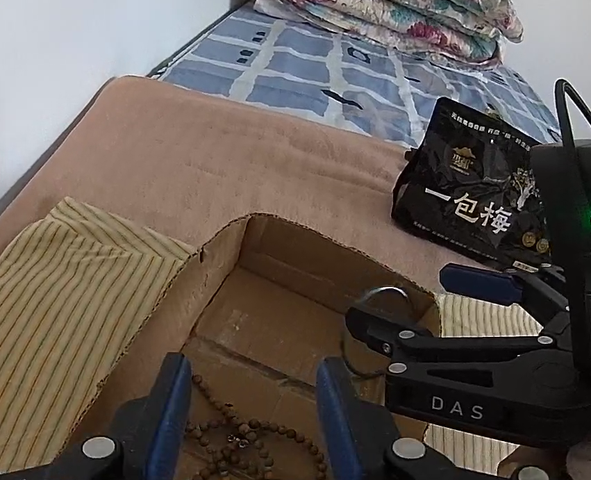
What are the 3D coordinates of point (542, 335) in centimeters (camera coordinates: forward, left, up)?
(15.9, -10.7, -3.9)

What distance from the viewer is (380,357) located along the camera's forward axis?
0.325m

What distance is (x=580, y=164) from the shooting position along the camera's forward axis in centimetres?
11.3

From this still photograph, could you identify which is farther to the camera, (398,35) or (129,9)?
(398,35)

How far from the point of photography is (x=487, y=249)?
0.453 m

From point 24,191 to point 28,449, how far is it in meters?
0.255

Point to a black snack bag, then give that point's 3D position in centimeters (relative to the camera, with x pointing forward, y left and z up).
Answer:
(465, 195), at (43.3, -18.2, 4.8)

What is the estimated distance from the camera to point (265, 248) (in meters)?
0.340

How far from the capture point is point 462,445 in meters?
0.290

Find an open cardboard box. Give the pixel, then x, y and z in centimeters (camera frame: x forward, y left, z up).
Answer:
(269, 251), at (34.1, 2.0, -0.9)

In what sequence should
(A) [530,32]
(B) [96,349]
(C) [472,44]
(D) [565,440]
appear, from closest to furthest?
(D) [565,440]
(B) [96,349]
(C) [472,44]
(A) [530,32]

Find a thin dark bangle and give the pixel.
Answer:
(380,293)

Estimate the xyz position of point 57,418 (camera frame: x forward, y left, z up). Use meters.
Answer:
(0.229, 0.151, -0.115)

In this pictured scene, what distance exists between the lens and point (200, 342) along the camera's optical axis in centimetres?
29.4

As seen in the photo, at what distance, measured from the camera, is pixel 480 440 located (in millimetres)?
296

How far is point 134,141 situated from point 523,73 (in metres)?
1.606

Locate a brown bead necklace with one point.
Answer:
[228,445]

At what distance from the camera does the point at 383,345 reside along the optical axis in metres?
0.194

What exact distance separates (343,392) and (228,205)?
339 millimetres

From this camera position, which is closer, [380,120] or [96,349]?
[96,349]

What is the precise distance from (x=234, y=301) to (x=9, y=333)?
17.4cm
